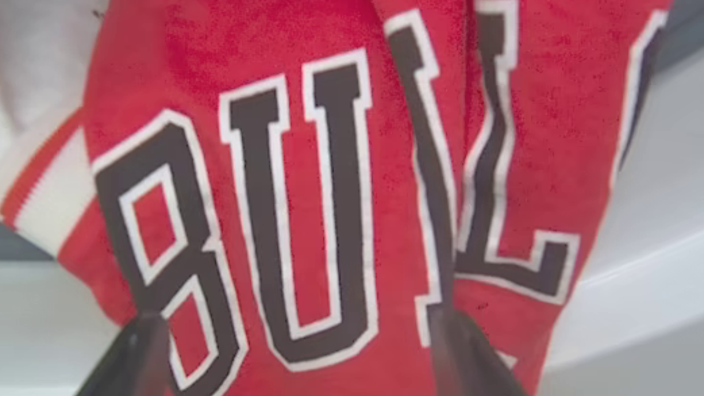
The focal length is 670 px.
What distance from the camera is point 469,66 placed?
0.120 m

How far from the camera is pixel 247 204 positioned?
0.126 m

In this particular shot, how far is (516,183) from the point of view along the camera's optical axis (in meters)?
0.124

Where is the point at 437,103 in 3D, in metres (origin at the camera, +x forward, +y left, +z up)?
(0.118, -0.014, 0.016)

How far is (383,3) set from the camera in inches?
4.61

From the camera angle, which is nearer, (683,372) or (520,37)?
(520,37)

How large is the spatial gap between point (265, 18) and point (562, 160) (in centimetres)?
5.8

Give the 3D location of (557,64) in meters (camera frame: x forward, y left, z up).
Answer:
(0.115, -0.033, 0.022)

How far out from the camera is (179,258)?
0.131m

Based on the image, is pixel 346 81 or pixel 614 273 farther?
pixel 614 273

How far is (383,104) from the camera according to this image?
121 mm

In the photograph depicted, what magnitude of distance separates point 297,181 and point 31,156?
54 millimetres

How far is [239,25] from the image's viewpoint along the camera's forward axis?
121mm

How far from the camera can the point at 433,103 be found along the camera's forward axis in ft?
0.386

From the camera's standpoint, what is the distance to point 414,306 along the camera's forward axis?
130mm

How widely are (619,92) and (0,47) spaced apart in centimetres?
12.5

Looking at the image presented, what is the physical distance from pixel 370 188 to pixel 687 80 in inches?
2.94

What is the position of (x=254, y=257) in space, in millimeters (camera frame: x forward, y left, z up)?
(130, 19, -12)

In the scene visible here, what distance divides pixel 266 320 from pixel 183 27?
2.30 inches

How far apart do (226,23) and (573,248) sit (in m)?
0.077
